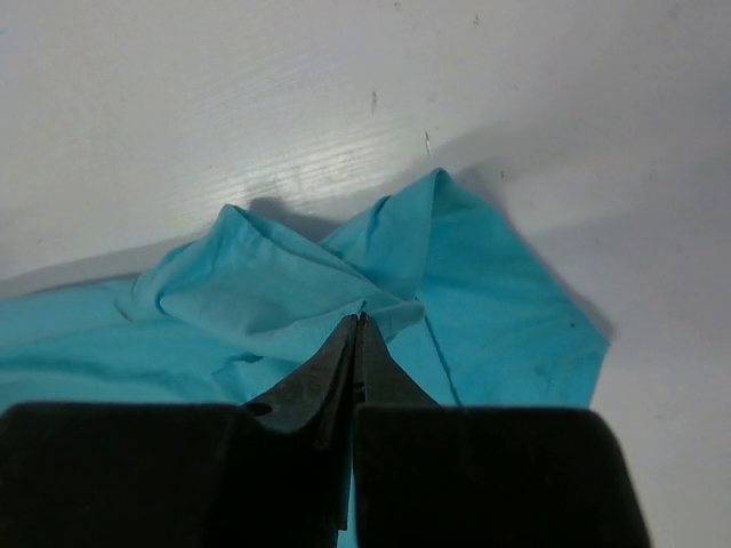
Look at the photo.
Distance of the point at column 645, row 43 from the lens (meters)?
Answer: 0.202 meters.
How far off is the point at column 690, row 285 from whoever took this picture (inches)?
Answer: 8.7 inches.
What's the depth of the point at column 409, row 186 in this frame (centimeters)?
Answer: 22.9 centimeters.
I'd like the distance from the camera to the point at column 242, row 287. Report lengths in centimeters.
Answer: 25.6 centimeters.
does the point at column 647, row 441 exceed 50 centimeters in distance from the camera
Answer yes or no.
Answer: No.
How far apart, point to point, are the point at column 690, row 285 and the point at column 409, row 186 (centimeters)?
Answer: 14.9 centimeters.
